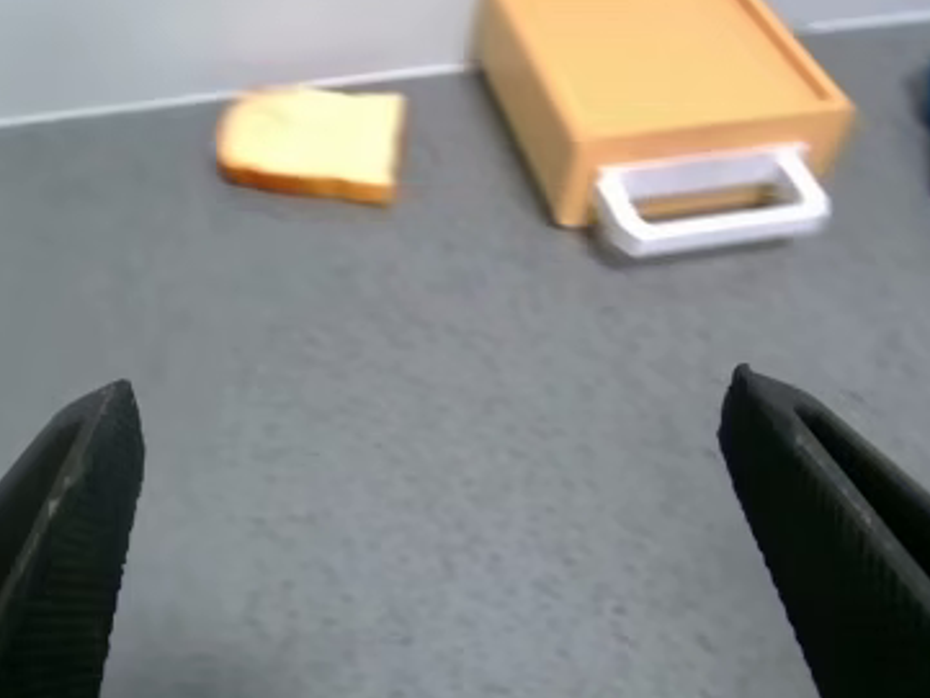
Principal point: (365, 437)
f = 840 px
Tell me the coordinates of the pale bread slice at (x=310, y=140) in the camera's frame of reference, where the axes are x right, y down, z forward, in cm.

-4.0, -21.6, 60.5

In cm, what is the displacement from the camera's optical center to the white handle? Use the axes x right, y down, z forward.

27.6, -18.6, 56.6

